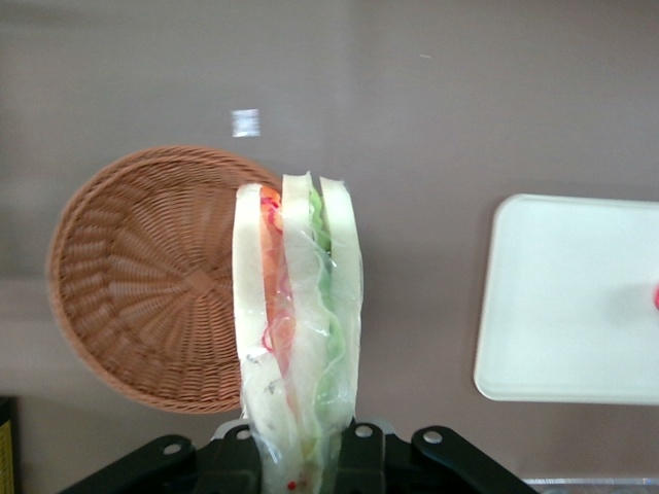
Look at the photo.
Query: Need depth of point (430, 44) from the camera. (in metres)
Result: 0.447 metres
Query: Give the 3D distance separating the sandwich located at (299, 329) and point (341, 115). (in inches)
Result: 15.1 inches
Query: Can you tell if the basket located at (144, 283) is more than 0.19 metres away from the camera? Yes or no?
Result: yes
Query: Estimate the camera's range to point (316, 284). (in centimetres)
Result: 11.9 centimetres
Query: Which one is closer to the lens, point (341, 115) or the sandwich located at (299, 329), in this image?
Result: the sandwich located at (299, 329)
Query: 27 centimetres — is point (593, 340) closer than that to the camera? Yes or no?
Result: no
